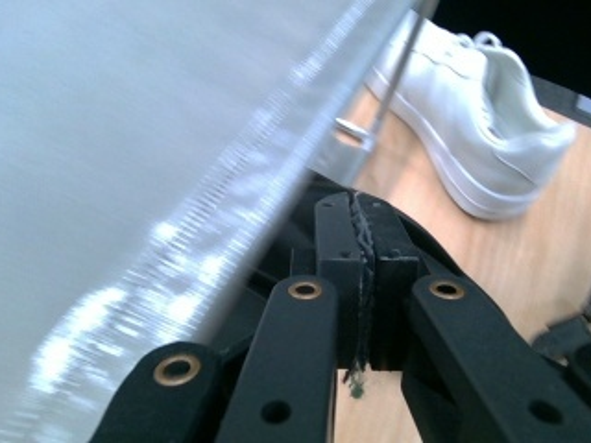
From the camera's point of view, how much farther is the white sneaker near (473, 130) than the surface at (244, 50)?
155mm

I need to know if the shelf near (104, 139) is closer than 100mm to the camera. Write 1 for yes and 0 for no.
0

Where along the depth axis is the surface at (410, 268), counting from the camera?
78mm

